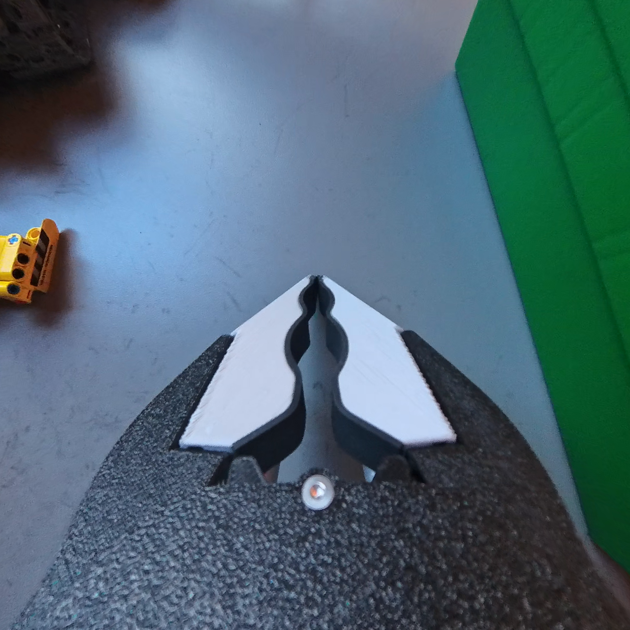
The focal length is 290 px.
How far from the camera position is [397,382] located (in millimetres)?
79

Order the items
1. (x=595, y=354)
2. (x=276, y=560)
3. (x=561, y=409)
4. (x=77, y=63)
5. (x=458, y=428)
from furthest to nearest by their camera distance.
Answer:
(x=77, y=63)
(x=561, y=409)
(x=595, y=354)
(x=458, y=428)
(x=276, y=560)

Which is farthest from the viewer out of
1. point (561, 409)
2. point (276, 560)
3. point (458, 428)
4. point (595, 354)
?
point (561, 409)

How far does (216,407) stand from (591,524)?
18.4 cm

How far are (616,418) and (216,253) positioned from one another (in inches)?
7.57

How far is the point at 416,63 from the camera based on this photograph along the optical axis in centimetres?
16.7

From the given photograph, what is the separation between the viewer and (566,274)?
0.117 m

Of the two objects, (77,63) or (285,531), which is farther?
(77,63)

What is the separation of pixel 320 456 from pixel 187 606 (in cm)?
11.5

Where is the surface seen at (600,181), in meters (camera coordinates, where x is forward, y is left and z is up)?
(0.093, -0.095, 0.045)

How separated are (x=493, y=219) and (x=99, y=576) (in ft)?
0.643

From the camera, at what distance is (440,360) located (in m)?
0.086

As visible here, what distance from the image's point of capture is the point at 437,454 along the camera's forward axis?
0.063m

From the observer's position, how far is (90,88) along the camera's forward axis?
0.172 metres

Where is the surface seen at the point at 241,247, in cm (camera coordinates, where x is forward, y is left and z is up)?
(16.1, 4.1, 3.8)

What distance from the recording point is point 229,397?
7.5cm

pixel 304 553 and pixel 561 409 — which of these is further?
pixel 561 409

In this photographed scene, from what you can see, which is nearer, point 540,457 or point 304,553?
point 304,553

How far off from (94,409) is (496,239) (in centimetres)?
23.5

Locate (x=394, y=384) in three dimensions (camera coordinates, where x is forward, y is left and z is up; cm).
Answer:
(7.8, -2.1, -1.9)

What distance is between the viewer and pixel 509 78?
0.123m

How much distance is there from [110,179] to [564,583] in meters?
0.231

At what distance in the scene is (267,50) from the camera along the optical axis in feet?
0.561
